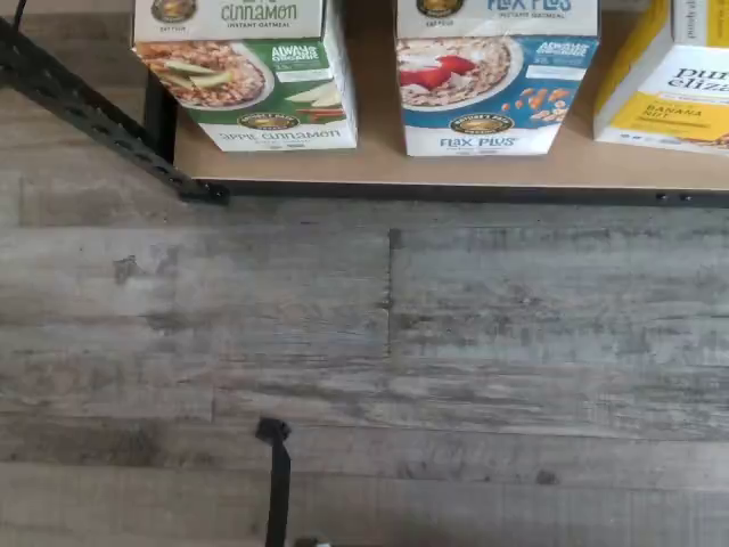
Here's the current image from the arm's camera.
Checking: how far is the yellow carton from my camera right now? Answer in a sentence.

It's 0.472 m away.

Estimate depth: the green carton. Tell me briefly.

Approximately 0.479 m.

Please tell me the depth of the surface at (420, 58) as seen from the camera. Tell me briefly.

Depth: 0.444 m.

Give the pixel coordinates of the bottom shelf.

(456, 171)

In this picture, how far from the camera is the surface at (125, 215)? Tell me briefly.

Around 0.731 m.

